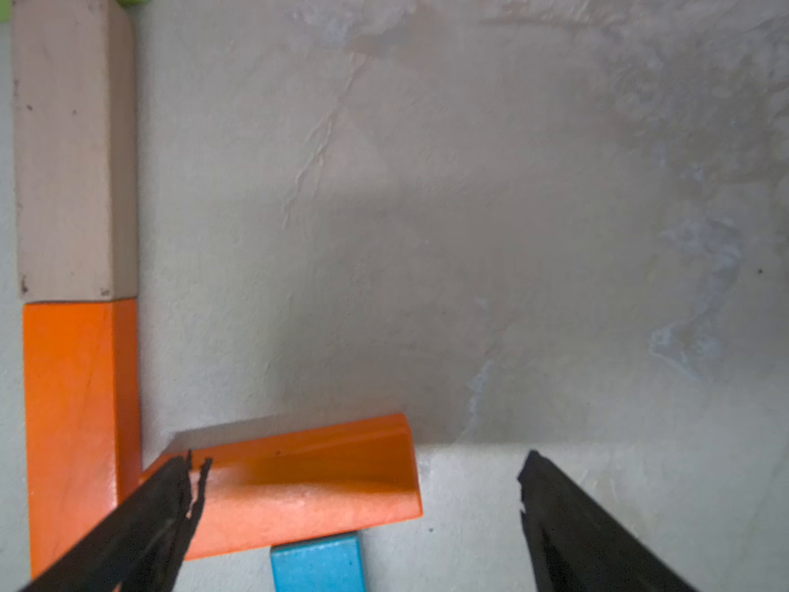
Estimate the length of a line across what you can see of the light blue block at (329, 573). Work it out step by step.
Physical size ~ 2.9 cm
Edge pixels: (275, 581), (362, 569)
Size in pixels = sqrt((362 - 275)**2 + (581 - 569)**2) = 88 px
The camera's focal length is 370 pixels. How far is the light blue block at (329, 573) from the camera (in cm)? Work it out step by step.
Depth = focal length * physical size / size in pixels = 370 * 2.9 / 88 = 12.2 cm
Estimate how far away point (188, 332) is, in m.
0.13
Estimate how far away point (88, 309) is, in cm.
11.6
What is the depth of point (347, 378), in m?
0.13
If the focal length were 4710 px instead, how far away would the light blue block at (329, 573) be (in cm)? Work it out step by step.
Depth = focal length * physical size / size in pixels = 4710 * 2.9 / 88 = 155.2 cm
